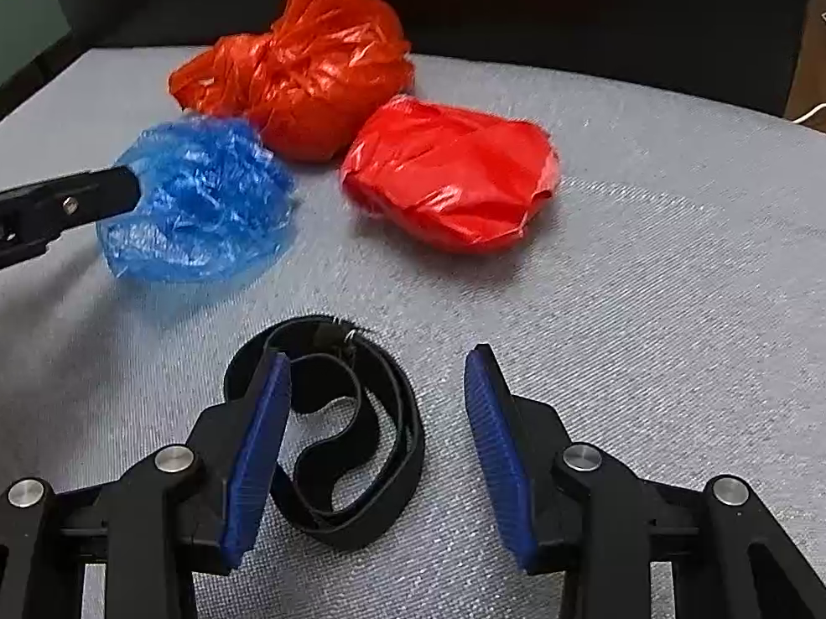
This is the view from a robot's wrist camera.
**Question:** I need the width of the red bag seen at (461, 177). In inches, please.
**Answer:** Approx. 2.8 in

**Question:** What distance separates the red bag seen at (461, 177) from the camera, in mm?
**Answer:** Approx. 161 mm

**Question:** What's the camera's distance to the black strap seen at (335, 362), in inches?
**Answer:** Approx. 5.1 in

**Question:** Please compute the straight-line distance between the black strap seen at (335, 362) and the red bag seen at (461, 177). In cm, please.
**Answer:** Approx. 7.1 cm

